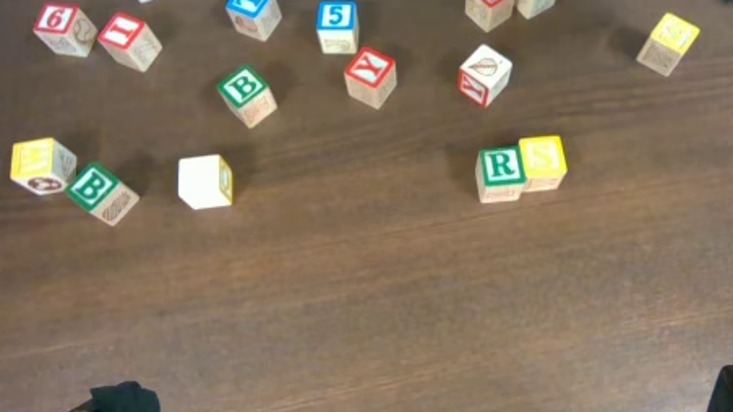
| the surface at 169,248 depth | 41 cm |
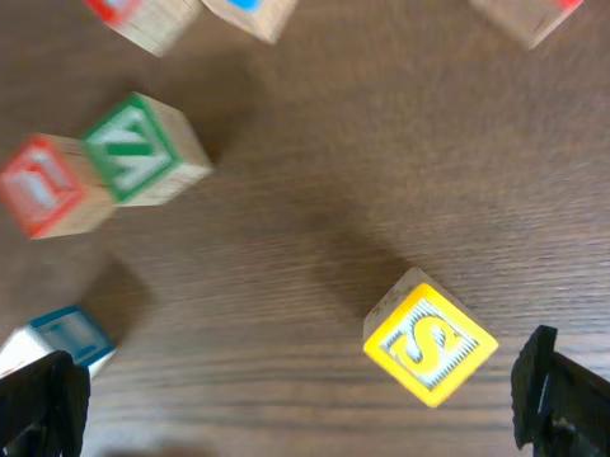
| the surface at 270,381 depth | 18 cm |
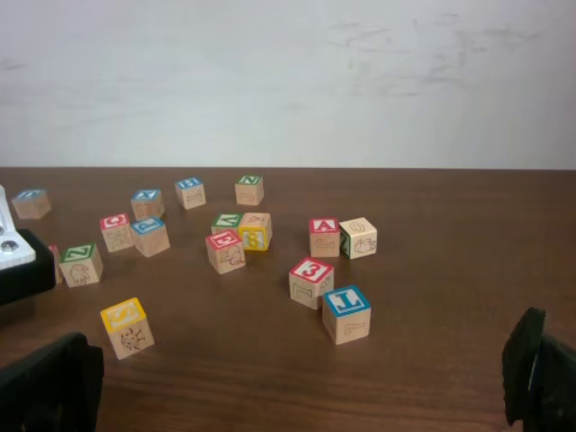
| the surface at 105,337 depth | 33 cm |
